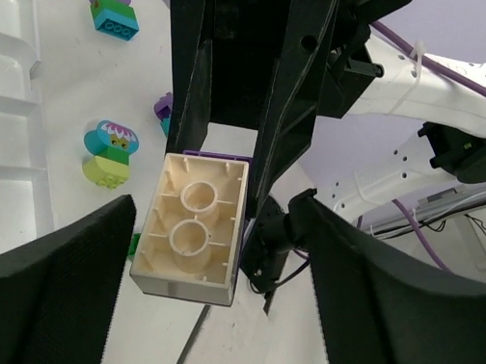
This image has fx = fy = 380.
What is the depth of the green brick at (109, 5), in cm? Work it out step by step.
Physical size: about 6.6 cm
Edge pixels: (91, 5), (132, 7)
Size in the image = sqrt((132 - 91)^2 + (7 - 5)^2) = 41 px
Depth = focal length * physical size / size in the image = 380 * 6.6 / 41 = 61.2 cm
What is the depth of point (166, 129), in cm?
61.1
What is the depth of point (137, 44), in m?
0.66
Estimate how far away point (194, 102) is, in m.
0.18
